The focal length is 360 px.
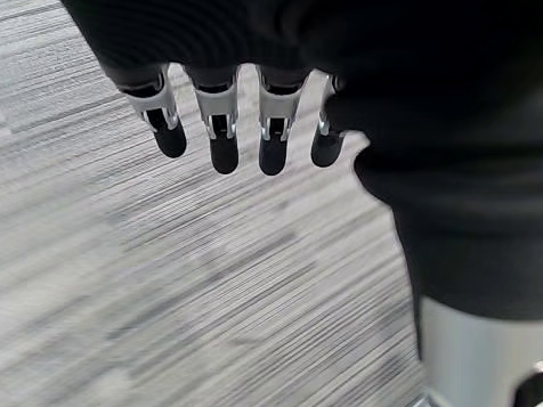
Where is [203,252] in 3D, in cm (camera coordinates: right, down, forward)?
(-11.7, 8.4, 59.9)

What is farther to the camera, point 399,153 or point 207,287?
point 207,287

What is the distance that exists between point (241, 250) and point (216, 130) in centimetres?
46.2

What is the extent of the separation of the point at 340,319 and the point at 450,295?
0.56 metres

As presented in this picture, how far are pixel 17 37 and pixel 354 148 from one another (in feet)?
2.24

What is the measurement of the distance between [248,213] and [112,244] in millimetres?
236

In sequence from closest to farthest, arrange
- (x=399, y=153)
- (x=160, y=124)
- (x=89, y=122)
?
1. (x=399, y=153)
2. (x=160, y=124)
3. (x=89, y=122)

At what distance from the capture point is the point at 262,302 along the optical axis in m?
0.60

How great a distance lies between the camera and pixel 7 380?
1.570 ft

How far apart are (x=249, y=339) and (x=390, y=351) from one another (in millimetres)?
249

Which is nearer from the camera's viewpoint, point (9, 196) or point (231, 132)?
point (231, 132)

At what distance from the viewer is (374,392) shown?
0.59m

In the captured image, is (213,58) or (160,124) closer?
(213,58)

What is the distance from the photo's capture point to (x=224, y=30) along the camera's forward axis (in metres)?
0.06

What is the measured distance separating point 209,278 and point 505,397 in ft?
1.69

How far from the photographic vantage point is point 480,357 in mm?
101

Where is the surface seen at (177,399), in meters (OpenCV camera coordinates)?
(-0.143, 0.296, 0.520)

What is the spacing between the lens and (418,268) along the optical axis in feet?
0.30

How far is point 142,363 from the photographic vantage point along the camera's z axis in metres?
0.52

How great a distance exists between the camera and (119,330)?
1.742 feet

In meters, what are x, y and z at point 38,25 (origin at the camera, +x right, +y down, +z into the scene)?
(-0.450, -0.343, 0.670)

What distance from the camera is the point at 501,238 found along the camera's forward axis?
0.07m

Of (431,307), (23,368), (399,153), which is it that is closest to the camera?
(399,153)
